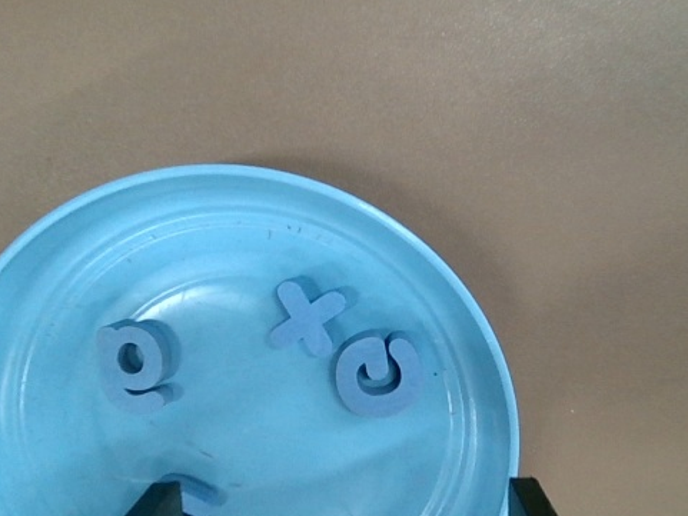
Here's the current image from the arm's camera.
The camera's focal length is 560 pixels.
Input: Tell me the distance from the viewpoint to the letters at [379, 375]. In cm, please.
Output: 19.9 cm
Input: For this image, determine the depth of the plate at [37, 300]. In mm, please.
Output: 198 mm
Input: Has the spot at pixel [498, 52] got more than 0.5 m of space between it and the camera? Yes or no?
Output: No
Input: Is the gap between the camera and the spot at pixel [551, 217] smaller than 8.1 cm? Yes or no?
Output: No
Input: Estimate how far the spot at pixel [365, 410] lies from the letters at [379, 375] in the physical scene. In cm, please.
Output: 1.5 cm
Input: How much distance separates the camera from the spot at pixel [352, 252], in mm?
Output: 194 mm
